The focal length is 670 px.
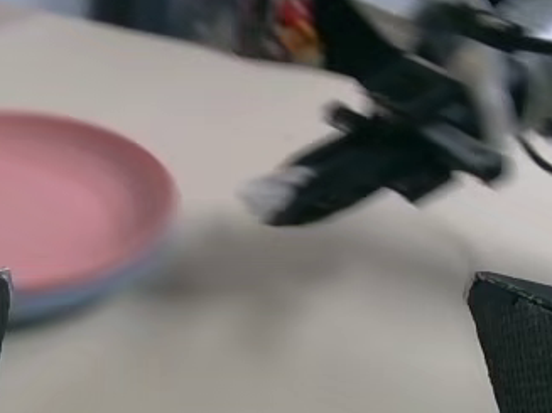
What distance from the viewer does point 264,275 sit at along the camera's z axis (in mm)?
361

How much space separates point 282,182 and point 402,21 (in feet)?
0.290

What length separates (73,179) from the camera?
39.4 centimetres

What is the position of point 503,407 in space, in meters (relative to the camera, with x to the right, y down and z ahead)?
(0.031, 0.028, 0.095)

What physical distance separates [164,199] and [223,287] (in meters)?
0.058

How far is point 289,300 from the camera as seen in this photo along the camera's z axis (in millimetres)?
345

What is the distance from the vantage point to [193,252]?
0.367m

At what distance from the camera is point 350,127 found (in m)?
0.329

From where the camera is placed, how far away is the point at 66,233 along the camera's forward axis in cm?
34.5

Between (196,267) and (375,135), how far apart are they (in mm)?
115

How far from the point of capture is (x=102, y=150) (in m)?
0.404

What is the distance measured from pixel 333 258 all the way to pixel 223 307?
0.284 feet

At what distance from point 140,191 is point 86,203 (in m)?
0.033

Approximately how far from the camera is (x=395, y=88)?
30.7 centimetres

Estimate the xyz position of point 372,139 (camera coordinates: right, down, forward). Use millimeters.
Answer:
(44, -31, 320)

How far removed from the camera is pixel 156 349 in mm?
289

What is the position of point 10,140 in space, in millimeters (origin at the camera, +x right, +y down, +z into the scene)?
(-169, -42, 407)

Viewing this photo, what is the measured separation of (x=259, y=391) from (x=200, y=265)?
95 millimetres
